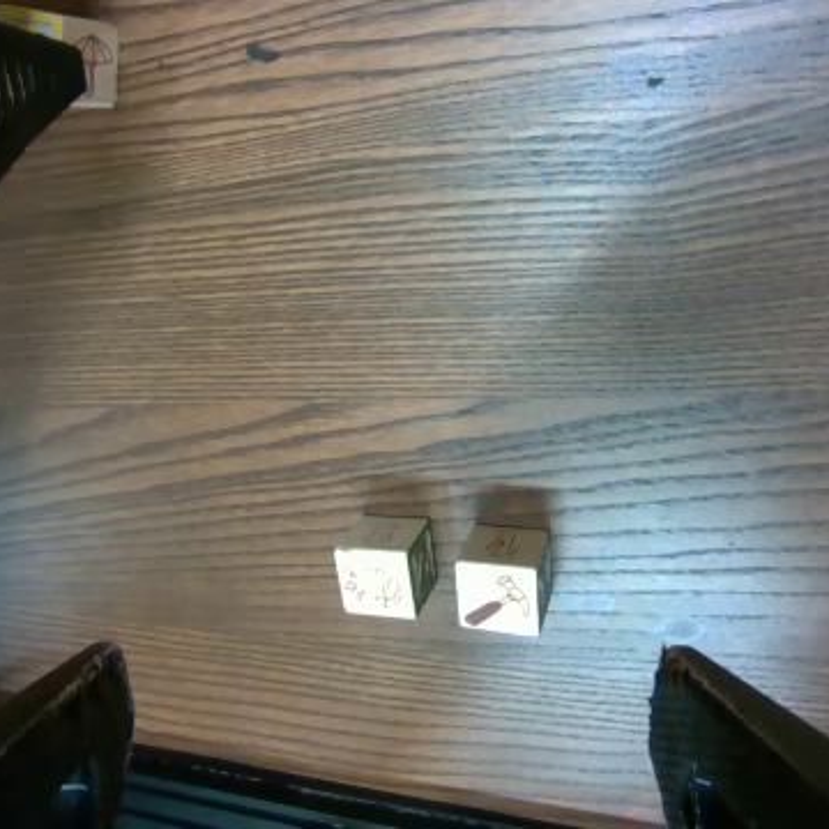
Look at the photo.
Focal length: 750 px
1. From the tips of the fingers, how far forward along the approach axis is the hammer-marked block at (503, 567)? [cm]
15 centimeters.
2. L/R offset to the hammer-marked block at (503, 567) from the tips? [cm]
4 centimeters right.
